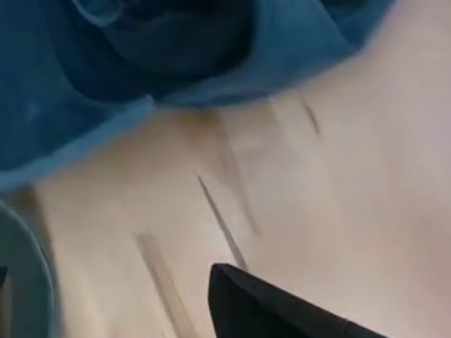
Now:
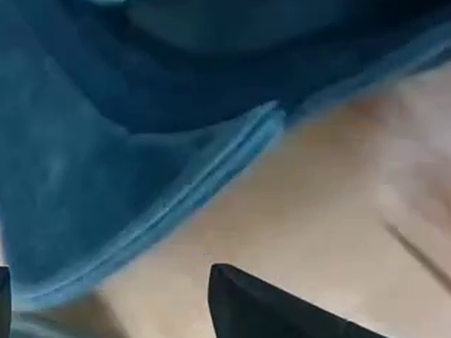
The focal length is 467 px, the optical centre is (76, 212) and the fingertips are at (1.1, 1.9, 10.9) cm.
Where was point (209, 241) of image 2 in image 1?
[108, 165]
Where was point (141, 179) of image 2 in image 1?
[81, 120]
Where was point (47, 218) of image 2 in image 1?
[18, 139]
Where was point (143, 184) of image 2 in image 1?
[83, 126]
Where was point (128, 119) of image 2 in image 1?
[83, 88]
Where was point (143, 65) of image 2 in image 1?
[105, 57]
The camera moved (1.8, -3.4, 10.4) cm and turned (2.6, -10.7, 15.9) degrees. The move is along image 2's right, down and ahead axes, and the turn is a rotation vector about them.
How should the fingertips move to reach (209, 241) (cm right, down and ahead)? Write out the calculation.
In image 1: (108, 165)
Lens distortion: small
Without the rotation = (108, 165) rotated by (-2.6, 10.7, -15.9) degrees = (185, 166)
Shift in y = 166 - 241 = -75 px
Pixels from centre = 166 - 212 = -46 px
Depth = (focal length * move down - pixels from centre * move ahead) / shift = (467 * (-3.4) - (-46) * 10.4) / (-75) = (-1587.8 - (-478.4)) / (-75) = -1109.4 / (-75) = 14.8 cm
Right of the camera = (x - centre x) * depth / focal length = (209 - 76) * 14.8 / 467 = 4.2 cm
Down from the camera = (y - centre y) * depth / focal length = (241 - 212) * 14.8 / 467 = 0.9 cm
From the fingertips = (right, down, depth) - fingertips = (4.2, 0.9, 14.8) - (1.1, 1.9, 10.9) = (3.1, -1.0, 3.9) cm
Between the fingers? no
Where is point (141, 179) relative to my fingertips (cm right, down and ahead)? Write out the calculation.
In image 1: (81, 120)
Lens distortion: small
Without the rotation = (81, 120) rotated by (-2.6, 10.7, -15.9) degrees = (145, 131)
Shift in y = 131 - 179 = -48 px
Pixels from centre = 131 - 212 = -81 px
Depth = (focal length * move down - pixels from centre * move ahead) / shift = (467 * (-3.4) - (-81) * 10.4) / (-48) = (-1587.8 - (-842.4)) / (-48) = -745.4 / (-48) = 15.5 cm
Right of the camera = (x - centre x) * depth / focal length = (141 - 76) * 15.5 / 467 = 2.2 cm
Down from the camera = (y - centre y) * depth / focal length = (179 - 212) * 15.5 / 467 = -1.1 cm
From the fingertips = (right, down, depth) - fingertips = (2.2, -1.1, 15.5) - (1.1, 1.9, 10.9) = (1.1, -3.0, 4.6) cm
Between the fingers? no
